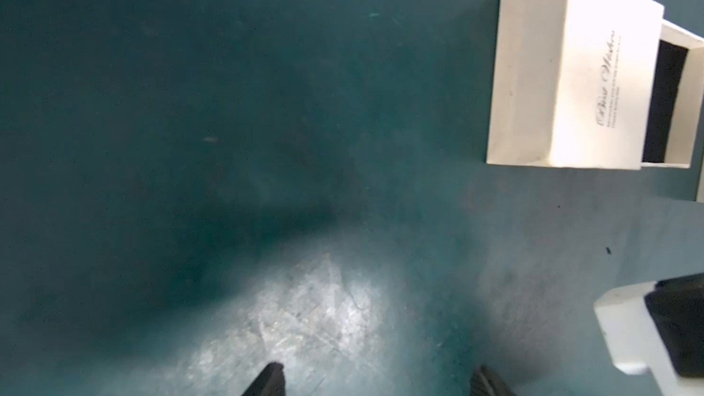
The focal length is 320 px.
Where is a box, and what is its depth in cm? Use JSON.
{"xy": [577, 29], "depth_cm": 13.4}
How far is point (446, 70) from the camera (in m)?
0.145
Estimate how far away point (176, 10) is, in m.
0.095
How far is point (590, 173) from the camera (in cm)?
20.6
